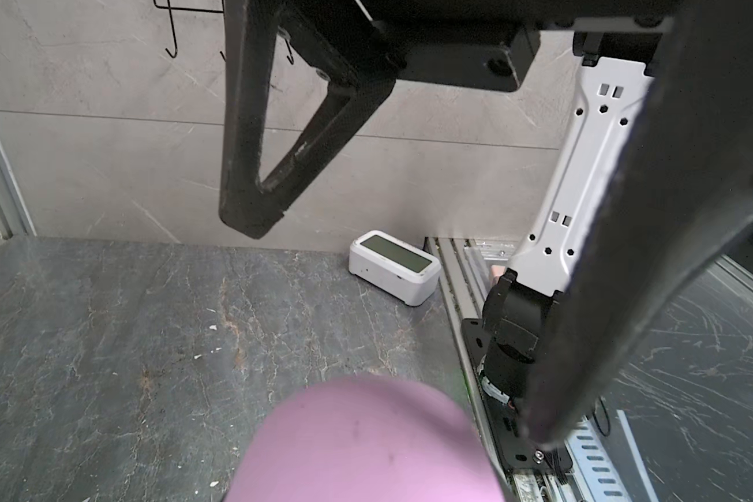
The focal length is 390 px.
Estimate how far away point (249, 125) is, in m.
0.107
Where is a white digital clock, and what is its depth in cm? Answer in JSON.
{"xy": [394, 265], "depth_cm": 57.3}
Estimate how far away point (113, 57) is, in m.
0.569
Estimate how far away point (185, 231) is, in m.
0.712
